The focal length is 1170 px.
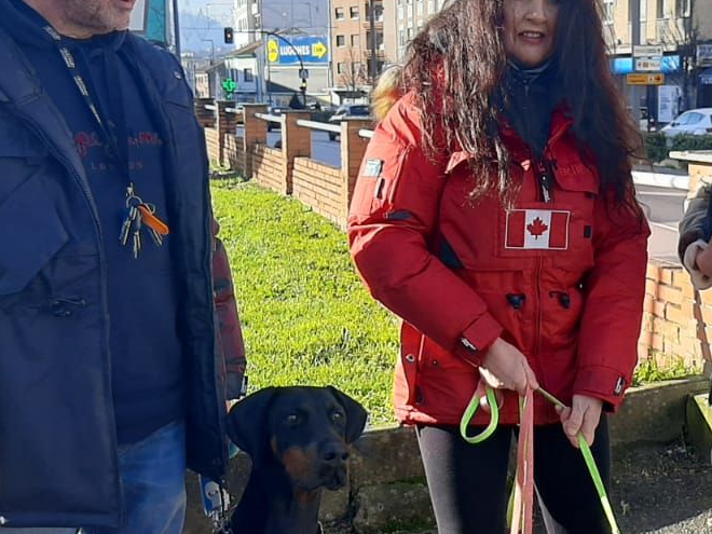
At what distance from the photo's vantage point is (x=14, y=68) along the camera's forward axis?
272 cm

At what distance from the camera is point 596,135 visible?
3152 mm

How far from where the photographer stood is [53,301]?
2746 mm

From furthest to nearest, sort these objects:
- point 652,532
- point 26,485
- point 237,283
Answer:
point 237,283 → point 652,532 → point 26,485

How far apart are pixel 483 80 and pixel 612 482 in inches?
121

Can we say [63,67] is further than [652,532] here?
No

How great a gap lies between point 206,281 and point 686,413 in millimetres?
3501

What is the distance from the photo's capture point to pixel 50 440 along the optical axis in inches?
108

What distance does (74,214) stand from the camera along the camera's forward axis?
2.78m

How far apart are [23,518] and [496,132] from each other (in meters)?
1.48

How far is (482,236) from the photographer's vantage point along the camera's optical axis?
3082 mm

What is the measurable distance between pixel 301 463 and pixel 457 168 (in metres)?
0.88

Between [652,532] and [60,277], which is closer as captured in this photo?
[60,277]

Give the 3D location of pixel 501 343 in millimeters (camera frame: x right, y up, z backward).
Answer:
(376, -198, -2982)

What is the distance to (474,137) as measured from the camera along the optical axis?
9.94ft

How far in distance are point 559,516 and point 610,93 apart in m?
1.19

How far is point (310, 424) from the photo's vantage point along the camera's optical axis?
2.79 metres

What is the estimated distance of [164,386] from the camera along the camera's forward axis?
304cm

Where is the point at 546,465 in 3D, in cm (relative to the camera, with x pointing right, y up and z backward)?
(53, -55, -319)

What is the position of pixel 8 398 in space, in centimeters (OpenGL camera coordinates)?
(-77, -30, -273)

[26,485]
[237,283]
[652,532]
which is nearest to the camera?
[26,485]

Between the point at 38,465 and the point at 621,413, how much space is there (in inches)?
141
